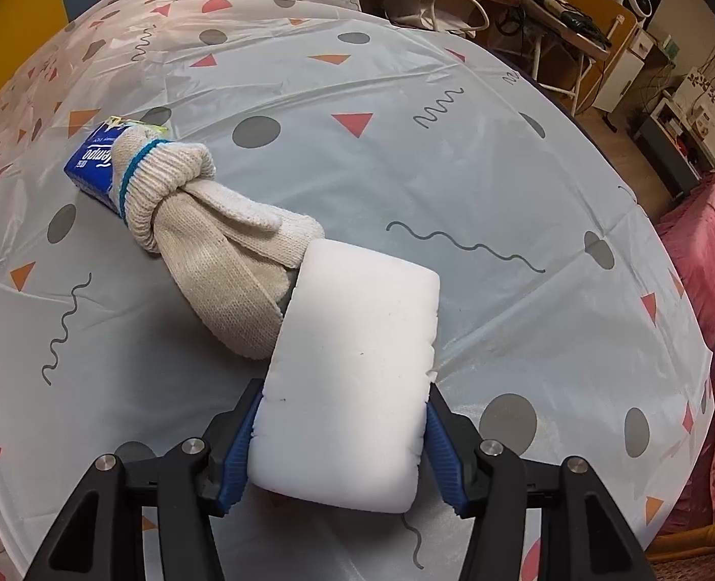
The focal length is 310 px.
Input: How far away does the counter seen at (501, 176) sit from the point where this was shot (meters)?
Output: 0.175
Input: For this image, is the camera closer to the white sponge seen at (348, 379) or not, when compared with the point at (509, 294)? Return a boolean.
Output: True
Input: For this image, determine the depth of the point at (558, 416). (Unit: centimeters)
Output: 12.4
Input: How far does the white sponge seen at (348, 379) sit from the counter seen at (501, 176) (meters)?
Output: 0.158
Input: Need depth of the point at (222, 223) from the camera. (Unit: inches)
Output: 4.7
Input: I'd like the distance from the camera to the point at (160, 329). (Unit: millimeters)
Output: 124
